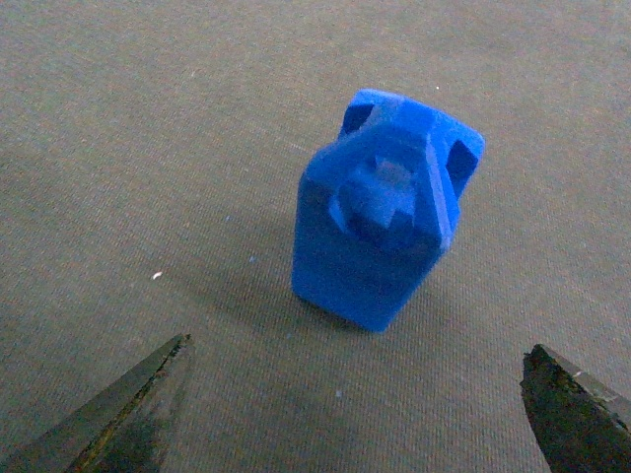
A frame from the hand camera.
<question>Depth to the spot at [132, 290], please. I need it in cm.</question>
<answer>18.2 cm.</answer>
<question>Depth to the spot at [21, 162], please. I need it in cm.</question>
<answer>21.1 cm.</answer>
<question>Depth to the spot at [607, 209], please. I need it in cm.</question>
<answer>24.1 cm.</answer>
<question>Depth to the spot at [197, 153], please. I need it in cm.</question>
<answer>22.7 cm.</answer>
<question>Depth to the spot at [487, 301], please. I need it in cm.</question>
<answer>19.9 cm.</answer>
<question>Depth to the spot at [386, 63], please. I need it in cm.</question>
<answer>29.2 cm.</answer>
